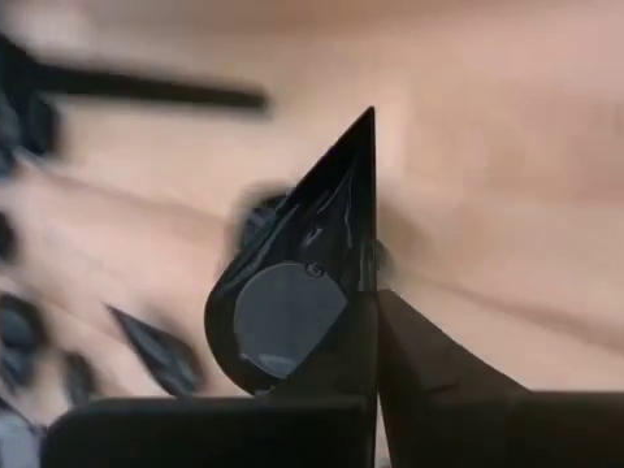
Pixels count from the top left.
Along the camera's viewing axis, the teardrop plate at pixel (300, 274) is 129 mm out.
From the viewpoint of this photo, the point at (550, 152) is 165 mm away.
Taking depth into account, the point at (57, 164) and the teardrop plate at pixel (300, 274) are 359 mm apart.
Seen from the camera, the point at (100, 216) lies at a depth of 368 mm.
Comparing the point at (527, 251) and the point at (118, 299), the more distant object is the point at (118, 299).
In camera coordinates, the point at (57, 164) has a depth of 396 mm.
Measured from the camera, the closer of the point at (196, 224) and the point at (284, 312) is the point at (284, 312).
